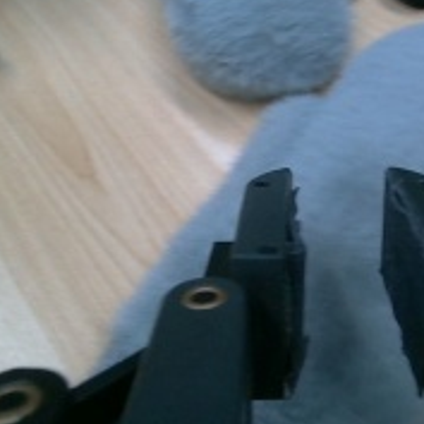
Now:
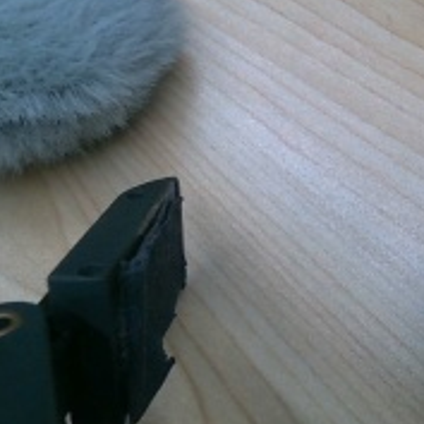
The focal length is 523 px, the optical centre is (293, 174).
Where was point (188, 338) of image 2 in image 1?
out of view
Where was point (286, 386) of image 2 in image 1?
out of view
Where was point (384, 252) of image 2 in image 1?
out of view
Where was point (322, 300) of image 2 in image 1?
out of view
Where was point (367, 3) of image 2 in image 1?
out of view
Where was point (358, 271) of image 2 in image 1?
out of view
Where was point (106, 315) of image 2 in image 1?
on the gripper
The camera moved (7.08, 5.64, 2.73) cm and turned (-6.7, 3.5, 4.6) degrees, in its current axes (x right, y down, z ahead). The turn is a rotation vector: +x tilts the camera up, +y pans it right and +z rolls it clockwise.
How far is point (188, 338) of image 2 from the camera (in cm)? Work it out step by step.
In image 1: out of view, so can't triangulate
Depth ~ 10.1 cm
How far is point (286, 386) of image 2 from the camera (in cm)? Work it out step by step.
In image 1: out of view, so can't triangulate
Depth ~ 9.7 cm
